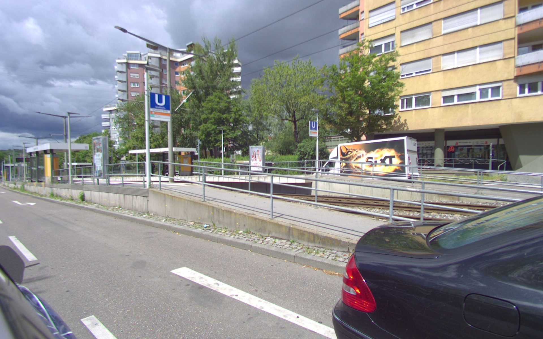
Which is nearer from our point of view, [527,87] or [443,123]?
[527,87]

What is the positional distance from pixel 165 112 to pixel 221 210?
4975mm

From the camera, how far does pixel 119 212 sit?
10017 millimetres

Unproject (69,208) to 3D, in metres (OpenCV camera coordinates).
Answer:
(-9.28, 1.81, 13.26)

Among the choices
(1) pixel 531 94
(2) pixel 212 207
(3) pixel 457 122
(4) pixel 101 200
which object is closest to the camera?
(2) pixel 212 207

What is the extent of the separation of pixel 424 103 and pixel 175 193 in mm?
23184

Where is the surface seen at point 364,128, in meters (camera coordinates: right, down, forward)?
(8.07, -3.24, 23.30)

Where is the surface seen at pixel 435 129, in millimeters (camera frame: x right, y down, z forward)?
(14254, -3244, 23880)

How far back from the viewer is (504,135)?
21306 millimetres

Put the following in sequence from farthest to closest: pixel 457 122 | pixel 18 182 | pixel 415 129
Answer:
pixel 18 182
pixel 415 129
pixel 457 122

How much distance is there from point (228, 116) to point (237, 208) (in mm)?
43910

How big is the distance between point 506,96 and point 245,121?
3860 cm

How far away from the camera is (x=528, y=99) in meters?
19.0

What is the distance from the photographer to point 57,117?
38959mm

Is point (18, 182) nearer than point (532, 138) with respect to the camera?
No

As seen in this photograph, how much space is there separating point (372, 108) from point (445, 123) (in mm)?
6201

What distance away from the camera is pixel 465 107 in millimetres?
21539

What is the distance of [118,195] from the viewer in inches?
431

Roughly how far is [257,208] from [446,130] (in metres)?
25.4

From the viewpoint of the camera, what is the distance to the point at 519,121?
1940 cm

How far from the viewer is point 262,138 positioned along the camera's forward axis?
64.7 meters

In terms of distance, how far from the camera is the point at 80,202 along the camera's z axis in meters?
13.9

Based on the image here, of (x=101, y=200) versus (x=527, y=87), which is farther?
(x=527, y=87)
